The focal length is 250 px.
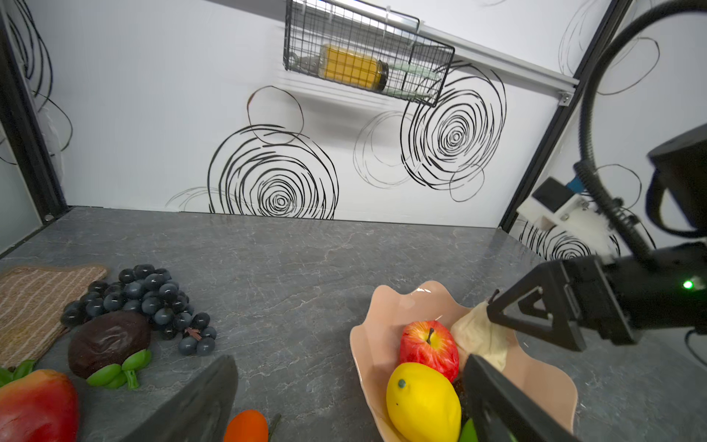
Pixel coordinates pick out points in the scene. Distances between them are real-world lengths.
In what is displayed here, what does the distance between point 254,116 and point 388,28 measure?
32.4 cm

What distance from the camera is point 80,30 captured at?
0.423 metres

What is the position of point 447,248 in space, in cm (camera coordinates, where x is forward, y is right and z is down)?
(63.6, 24.7, 5.8)

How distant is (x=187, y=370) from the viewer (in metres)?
0.273

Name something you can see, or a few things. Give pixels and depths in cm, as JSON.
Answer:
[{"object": "orange", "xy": [246, 424], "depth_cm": 21.4}, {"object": "bench", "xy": [306, 268], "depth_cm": 45.9}]

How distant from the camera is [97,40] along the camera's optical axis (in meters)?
0.433

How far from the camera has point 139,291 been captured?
28.1cm

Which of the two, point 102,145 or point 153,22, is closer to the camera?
point 153,22

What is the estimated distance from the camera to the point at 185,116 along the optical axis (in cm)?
51.3

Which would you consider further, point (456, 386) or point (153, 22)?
point (153, 22)

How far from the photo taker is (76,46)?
0.430 metres

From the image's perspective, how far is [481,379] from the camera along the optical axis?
82 millimetres

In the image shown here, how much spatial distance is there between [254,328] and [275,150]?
15.49 inches

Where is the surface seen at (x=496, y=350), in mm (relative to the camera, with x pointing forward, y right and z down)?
(285, 168, 136)

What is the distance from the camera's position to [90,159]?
1.636ft

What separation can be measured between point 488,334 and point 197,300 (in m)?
0.386

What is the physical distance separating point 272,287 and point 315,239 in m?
0.167

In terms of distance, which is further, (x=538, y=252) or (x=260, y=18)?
(x=538, y=252)
